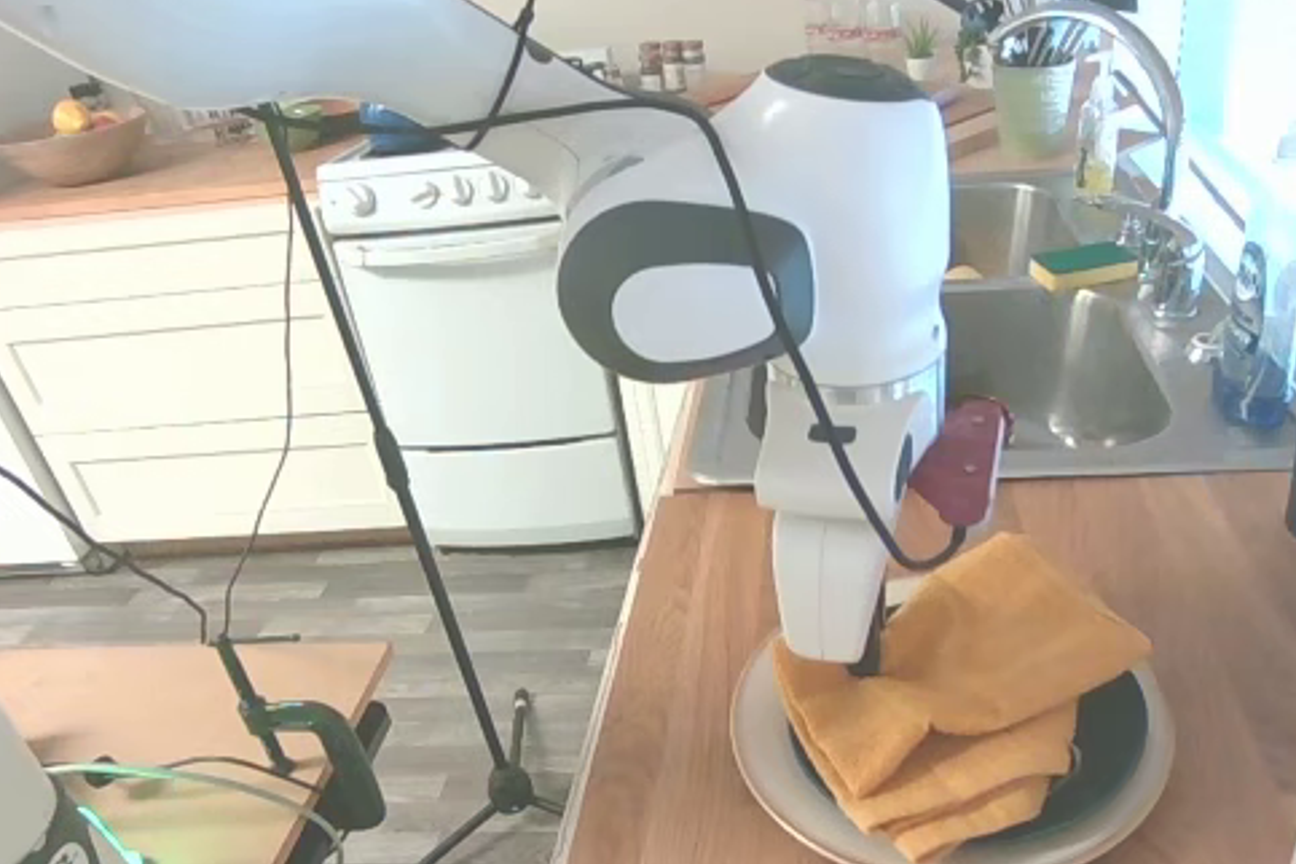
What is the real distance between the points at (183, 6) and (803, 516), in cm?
31.0
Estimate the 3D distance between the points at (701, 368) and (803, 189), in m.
0.086
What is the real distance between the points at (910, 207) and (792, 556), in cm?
16.1
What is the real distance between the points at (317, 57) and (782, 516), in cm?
27.6
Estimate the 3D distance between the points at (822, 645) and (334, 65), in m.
0.336
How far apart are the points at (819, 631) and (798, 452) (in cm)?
8.7
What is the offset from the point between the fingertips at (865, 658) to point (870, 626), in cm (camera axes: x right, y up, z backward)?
-0.2, 2.5, 3.5
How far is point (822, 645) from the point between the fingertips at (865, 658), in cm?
14.6
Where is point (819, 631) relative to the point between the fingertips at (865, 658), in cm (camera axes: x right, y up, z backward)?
-4.0, 3.7, 14.2
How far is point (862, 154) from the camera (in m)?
0.416
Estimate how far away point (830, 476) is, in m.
0.459
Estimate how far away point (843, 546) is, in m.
0.466
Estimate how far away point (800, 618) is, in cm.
48.8
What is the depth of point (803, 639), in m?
0.494
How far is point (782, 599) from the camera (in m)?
0.486
